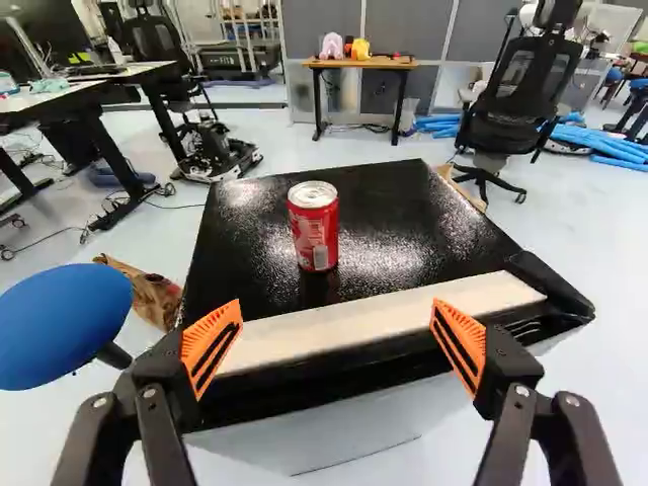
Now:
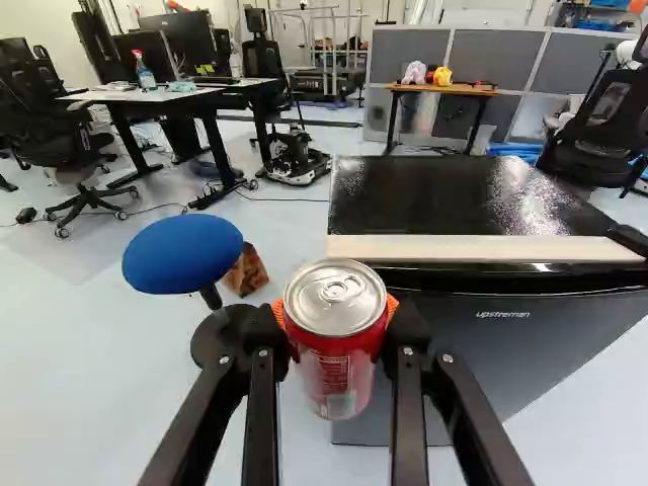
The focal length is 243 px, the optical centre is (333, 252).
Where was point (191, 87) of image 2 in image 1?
[61, 85]
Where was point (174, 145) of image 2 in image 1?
[63, 152]
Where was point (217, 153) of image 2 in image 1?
[112, 161]
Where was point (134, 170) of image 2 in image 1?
[16, 192]
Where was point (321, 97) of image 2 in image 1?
[239, 75]
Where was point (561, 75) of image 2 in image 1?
[472, 42]
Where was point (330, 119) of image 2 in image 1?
[253, 101]
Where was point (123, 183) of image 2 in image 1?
[4, 212]
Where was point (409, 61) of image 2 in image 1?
[324, 33]
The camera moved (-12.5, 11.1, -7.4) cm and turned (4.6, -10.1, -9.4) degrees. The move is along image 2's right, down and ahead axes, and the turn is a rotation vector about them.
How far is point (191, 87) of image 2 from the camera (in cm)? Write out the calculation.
Match in image 1: (61, 85)
Lens distortion: too large to triangulate
Depth by eye ≈ 164.2 cm
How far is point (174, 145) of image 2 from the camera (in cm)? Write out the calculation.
Match in image 1: (63, 152)
Lens distortion: too large to triangulate
Depth by eye ≈ 285.0 cm
